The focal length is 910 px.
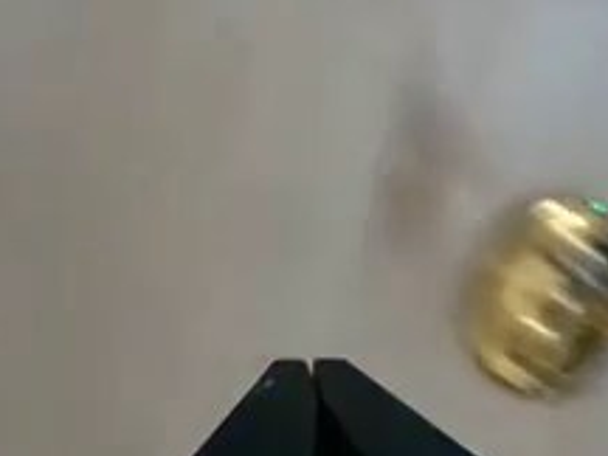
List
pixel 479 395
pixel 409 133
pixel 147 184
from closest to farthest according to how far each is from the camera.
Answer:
pixel 147 184, pixel 409 133, pixel 479 395

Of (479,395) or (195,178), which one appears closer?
(195,178)

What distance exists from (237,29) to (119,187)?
52 mm

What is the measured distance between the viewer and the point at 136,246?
0.768ft

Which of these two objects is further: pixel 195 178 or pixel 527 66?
pixel 527 66

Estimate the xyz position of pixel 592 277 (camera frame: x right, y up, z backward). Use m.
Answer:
(0.095, -0.016, -0.312)

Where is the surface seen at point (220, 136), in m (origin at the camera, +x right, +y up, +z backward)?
(-0.023, 0.024, -0.242)

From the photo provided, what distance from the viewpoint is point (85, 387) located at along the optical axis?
0.762ft

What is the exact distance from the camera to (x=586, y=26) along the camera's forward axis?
0.998ft

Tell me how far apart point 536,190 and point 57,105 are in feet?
0.526

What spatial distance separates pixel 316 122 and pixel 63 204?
0.076 metres

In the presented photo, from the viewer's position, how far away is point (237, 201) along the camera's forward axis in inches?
9.75

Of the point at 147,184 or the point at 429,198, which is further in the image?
the point at 429,198

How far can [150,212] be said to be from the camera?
23.5 centimetres

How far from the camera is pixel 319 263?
0.867 feet

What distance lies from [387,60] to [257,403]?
0.623 feet

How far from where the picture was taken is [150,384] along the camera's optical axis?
0.794 ft

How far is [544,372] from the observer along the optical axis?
0.304 meters

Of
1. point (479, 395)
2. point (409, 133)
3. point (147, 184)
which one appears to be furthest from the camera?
point (479, 395)

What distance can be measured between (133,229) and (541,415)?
0.165 meters

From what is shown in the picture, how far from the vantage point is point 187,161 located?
0.782 ft

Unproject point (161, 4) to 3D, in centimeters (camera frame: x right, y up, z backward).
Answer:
(-3.6, 5.6, -22.9)

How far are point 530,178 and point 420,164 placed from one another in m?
0.045
